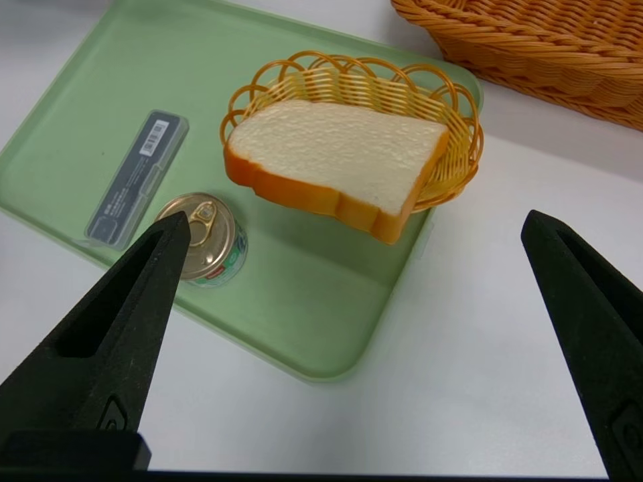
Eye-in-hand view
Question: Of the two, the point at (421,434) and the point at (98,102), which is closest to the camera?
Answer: The point at (421,434).

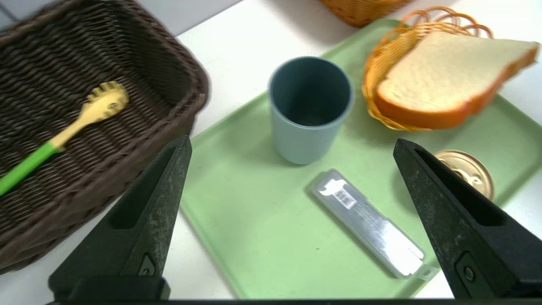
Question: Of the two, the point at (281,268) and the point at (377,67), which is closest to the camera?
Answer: The point at (281,268).

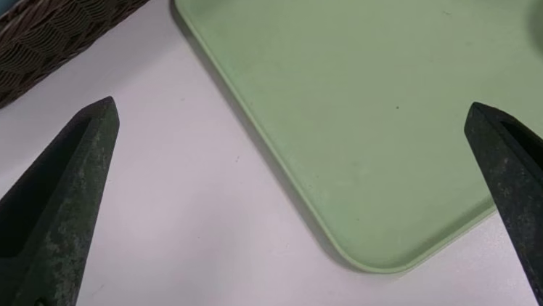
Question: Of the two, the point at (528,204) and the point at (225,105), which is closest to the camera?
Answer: The point at (528,204).

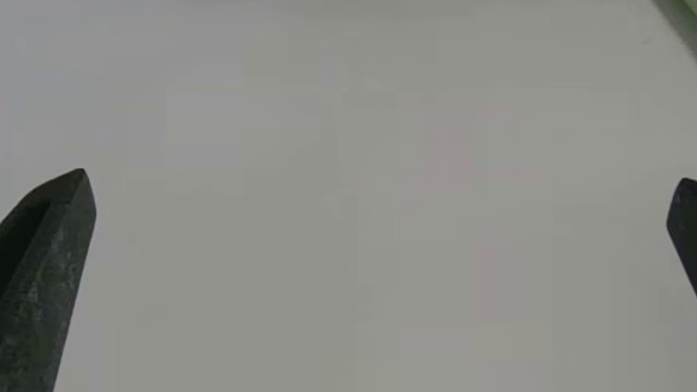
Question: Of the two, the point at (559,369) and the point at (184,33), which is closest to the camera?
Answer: The point at (559,369).

